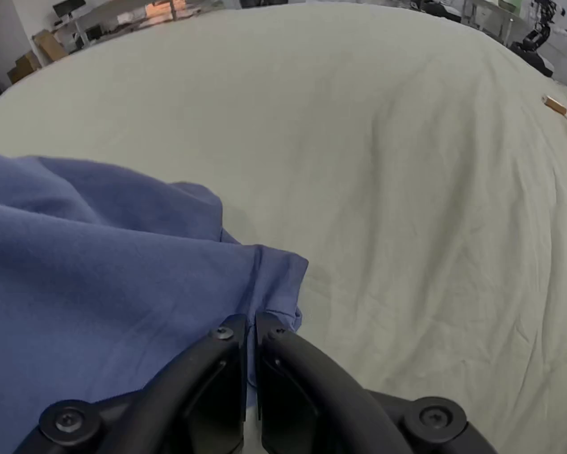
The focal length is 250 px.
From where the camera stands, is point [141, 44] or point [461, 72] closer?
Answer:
Point [461, 72].
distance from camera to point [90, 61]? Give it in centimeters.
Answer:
Approx. 41.7 cm.
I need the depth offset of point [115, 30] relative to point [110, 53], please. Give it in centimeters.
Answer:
Approx. 318.9 cm.
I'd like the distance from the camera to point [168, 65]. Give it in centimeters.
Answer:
Approx. 29.7 cm.
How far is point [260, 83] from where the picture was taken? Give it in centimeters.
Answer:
Approx. 24.0 cm.
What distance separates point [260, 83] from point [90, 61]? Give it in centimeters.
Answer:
Approx. 55.7 cm.
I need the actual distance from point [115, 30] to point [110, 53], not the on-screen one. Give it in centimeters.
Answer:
Approx. 599.4 cm.
